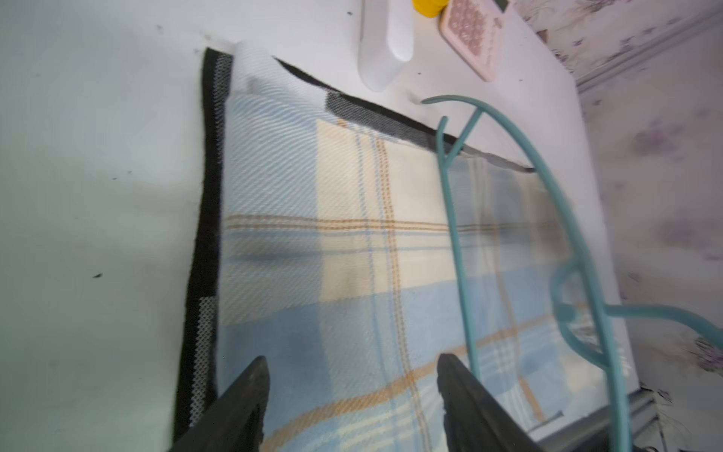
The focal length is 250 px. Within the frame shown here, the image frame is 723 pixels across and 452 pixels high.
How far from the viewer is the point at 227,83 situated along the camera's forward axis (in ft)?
0.560

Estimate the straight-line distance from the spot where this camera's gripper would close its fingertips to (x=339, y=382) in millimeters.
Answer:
61

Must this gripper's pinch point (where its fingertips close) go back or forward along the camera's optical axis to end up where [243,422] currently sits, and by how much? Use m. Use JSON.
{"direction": "back", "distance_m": 0.022}

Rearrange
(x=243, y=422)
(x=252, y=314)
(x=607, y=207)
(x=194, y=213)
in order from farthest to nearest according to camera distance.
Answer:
(x=607, y=207), (x=194, y=213), (x=252, y=314), (x=243, y=422)

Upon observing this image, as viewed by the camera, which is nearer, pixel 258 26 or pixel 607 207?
pixel 258 26

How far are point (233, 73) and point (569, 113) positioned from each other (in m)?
0.743

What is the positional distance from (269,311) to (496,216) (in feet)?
0.827

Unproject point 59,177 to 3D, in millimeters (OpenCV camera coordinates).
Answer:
(-148, -21, 126)

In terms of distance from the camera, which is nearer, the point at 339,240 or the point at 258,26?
the point at 339,240

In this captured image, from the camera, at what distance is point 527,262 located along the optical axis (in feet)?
0.985

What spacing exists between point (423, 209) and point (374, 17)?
175 millimetres

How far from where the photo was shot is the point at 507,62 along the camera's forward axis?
1.472ft

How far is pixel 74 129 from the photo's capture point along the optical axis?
0.132m

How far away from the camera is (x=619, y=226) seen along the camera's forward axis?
0.639 m

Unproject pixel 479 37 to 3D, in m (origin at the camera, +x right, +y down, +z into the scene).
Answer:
(0.178, -0.251, 0.366)

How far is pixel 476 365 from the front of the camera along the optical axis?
22.3 centimetres

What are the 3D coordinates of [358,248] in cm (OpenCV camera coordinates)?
(0.1, 1.6, 16.9)

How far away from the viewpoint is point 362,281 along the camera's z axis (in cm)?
16.6

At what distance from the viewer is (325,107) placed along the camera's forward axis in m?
0.204

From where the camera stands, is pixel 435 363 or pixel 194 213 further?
pixel 435 363

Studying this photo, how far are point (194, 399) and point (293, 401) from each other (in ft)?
0.175

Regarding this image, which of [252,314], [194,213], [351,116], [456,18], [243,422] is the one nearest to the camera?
[243,422]

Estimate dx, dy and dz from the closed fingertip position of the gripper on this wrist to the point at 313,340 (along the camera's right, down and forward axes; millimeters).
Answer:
(-25, 11, 46)

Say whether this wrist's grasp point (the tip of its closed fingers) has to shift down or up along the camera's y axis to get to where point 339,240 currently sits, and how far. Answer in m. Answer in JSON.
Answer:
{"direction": "up", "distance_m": 0.040}

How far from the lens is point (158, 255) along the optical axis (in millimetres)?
140

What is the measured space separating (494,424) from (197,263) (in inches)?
6.04

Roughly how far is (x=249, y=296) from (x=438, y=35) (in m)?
0.380
